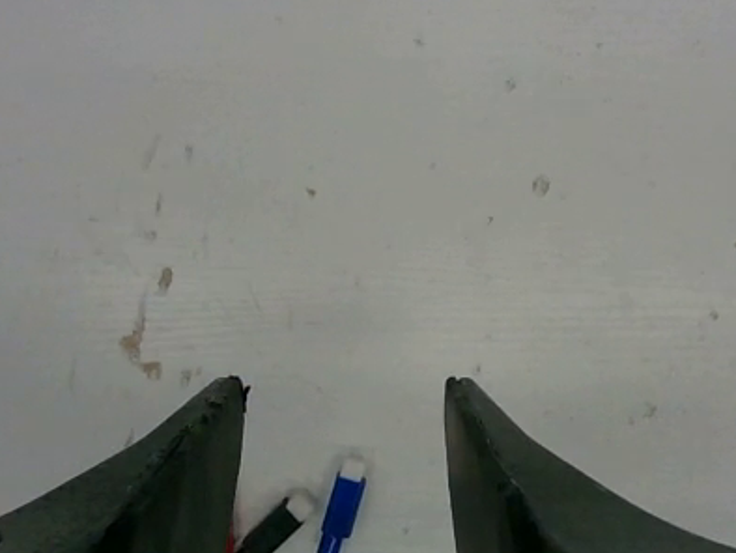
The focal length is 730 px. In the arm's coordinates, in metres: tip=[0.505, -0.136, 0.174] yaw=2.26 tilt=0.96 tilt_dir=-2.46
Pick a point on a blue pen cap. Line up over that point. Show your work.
Blue pen cap: pixel (352, 477)
Where the gripper would land: (369, 376)
Error right in the picture ≈ -0.007 m
Error up in the picture ≈ -0.041 m
Picture right, in the arm's axes = (cos(yaw), sin(yaw)) = (cos(2.26), sin(2.26)) = (-0.636, 0.772)
Picture up, in the arm's axes = (-sin(yaw), cos(yaw)) = (-0.772, -0.636)
Move = error right × picture right + error up × picture up = -0.007 × (-0.636, 0.772) + (-0.041) × (-0.772, -0.636) = (0.036, 0.021) m
Target = tip + move = (0.505, -0.136) + (0.036, 0.021) = (0.541, -0.115) m
Length of the move = √(0.036² + 0.021²) = 0.042 m
Lined up before moving (within 0.02 m)? 0.042 ≥ 0.02, so no
